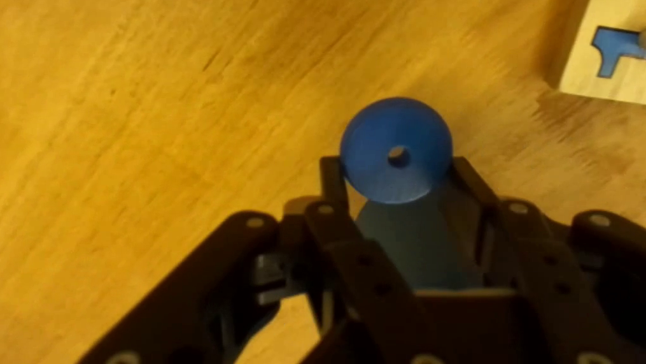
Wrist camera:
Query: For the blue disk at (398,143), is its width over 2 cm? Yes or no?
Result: yes
